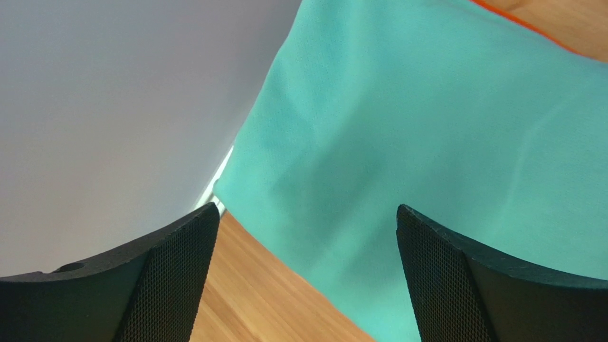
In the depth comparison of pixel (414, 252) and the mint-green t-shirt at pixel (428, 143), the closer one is pixel (414, 252).
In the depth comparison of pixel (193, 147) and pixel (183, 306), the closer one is pixel (183, 306).
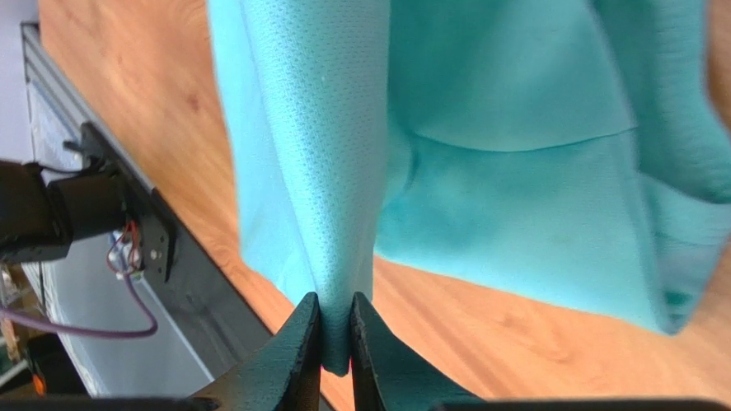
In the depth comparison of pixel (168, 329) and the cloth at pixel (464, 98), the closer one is the cloth at pixel (464, 98).
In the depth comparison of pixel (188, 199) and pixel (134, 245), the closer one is pixel (188, 199).
